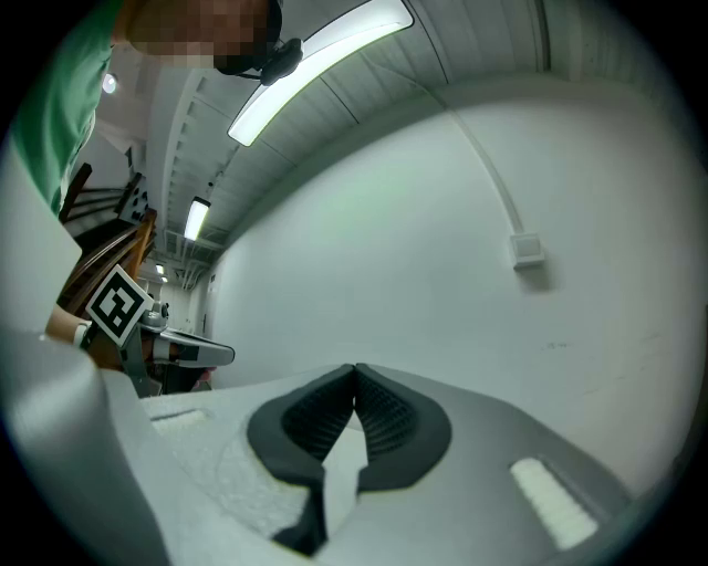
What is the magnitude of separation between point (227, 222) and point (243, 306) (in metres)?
1.700

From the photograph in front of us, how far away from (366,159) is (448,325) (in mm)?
942

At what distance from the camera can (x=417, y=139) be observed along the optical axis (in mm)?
666

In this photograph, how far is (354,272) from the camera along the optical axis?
0.689 meters

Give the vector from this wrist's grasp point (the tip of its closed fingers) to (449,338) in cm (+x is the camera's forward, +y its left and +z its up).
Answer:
(32.9, -27.8, -11.2)

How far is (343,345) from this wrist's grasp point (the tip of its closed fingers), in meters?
0.565

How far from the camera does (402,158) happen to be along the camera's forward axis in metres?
0.692

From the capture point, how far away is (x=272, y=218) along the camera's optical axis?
4.381 feet

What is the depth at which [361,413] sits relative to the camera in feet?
0.307

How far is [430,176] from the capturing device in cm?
58.7

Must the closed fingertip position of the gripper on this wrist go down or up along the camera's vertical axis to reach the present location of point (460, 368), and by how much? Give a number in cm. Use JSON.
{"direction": "down", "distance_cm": 19.1}

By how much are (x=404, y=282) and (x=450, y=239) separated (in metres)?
0.213

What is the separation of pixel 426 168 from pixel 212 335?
108.54 inches

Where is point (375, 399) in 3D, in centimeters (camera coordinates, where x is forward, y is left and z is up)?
(8.2, -1.1, -6.6)

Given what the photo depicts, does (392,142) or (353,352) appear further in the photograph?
(392,142)

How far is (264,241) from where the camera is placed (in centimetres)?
129.5

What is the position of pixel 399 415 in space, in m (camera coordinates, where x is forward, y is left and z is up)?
(0.064, -0.020, -0.061)

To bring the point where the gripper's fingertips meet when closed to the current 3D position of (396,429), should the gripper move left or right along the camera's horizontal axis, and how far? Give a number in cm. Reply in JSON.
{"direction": "right", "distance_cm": 2.6}

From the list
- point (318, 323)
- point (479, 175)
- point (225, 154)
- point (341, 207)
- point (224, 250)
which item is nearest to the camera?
point (479, 175)

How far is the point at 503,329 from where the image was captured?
0.357 meters

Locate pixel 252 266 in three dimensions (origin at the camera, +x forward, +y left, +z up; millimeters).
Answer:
(1322, 905, 133)

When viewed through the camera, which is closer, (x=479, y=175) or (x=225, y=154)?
(x=479, y=175)

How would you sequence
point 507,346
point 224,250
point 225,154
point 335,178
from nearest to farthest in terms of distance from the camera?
point 507,346 → point 335,178 → point 225,154 → point 224,250

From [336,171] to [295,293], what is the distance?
0.806m

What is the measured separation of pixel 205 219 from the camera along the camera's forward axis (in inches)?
73.47

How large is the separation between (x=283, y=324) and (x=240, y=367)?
0.734 meters
